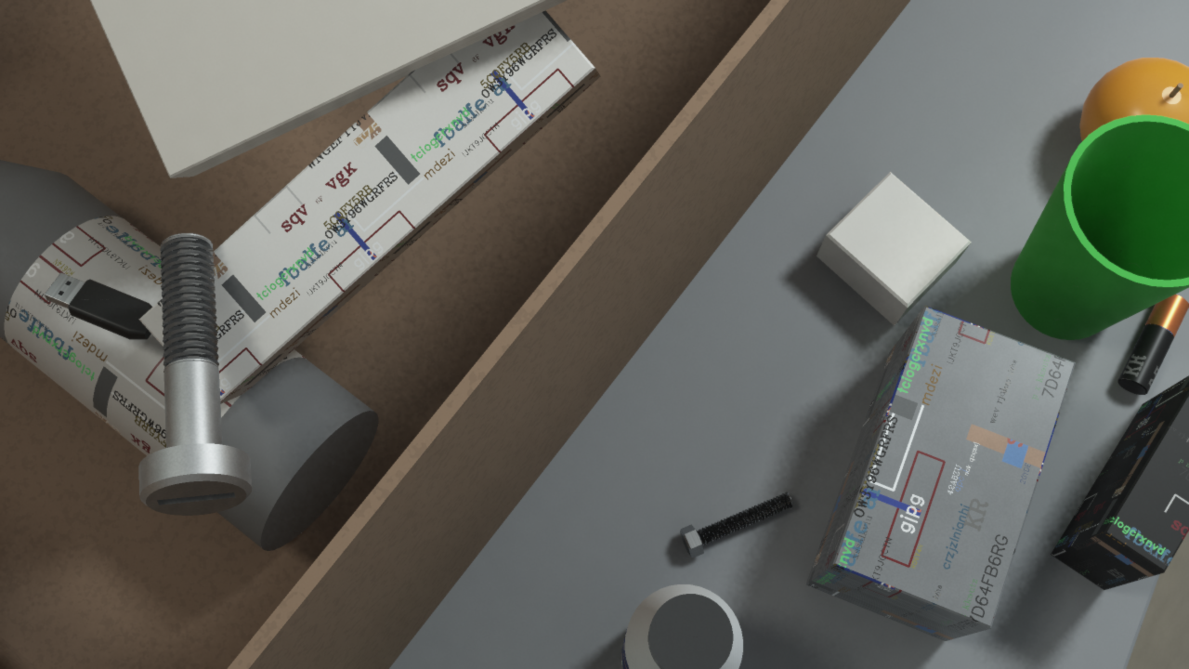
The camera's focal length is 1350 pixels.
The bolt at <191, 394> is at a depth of 0.481 metres.
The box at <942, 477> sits 0.557 metres from the camera.
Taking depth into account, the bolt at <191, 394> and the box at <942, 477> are 0.299 metres apart.
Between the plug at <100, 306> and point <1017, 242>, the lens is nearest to the plug at <100, 306>.
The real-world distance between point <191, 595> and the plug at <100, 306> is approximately 0.149 metres.
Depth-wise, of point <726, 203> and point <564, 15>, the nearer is point <726, 203>.
